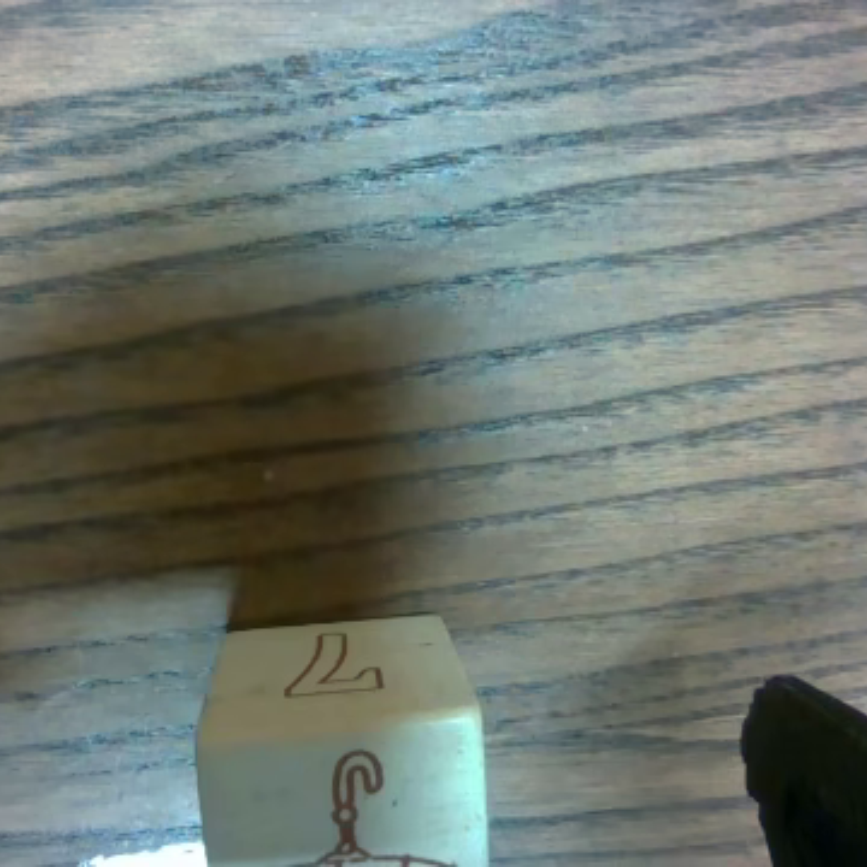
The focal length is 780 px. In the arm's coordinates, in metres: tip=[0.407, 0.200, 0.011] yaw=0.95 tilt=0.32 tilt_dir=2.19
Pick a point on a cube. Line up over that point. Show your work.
Cube: pixel (340, 726)
Going straight down, the gripper lands at: (371, 716)
Error right in the picture ≈ -0.004 m
Error up in the picture ≈ 0.006 m
Picture right, in the arm's axes = (cos(yaw), sin(yaw)) = (cos(0.95), sin(0.95)) = (0.582, 0.813)
Picture up, in the arm's axes = (-sin(yaw), cos(yaw)) = (-0.813, 0.582)
Move = error right × picture right + error up × picture up = -0.004 × (0.582, 0.813) + 0.006 × (-0.813, 0.582) = (-0.007, 0.000) m
Goal = tip + move = (0.407, 0.200) + (-0.007, 0.000) = (0.400, 0.200) m
Length of the move = √((-0.007)² + 0.000²) = 0.007 m
Lined up already (within 0.02 m)? 0.007 < 0.02, so yes
